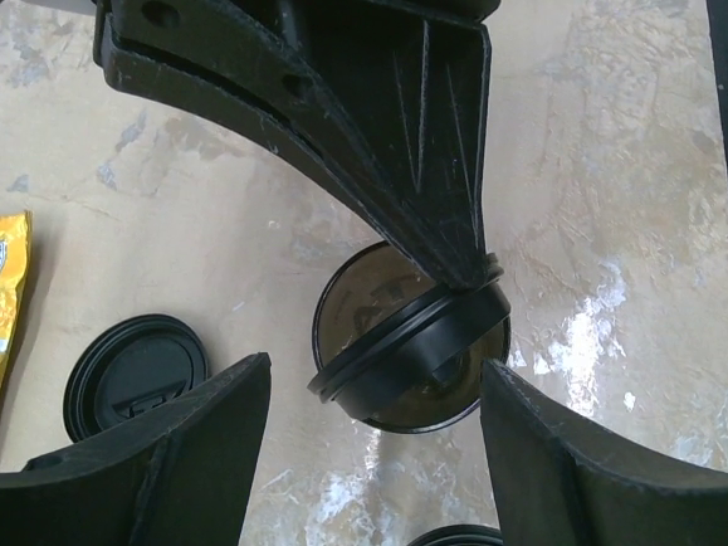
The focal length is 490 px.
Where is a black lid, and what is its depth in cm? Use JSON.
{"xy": [145, 361], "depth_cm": 31.9}
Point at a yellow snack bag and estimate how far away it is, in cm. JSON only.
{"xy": [10, 233], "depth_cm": 33.5}
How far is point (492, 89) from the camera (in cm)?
37.0
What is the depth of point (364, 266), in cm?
22.5
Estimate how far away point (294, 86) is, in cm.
12.1
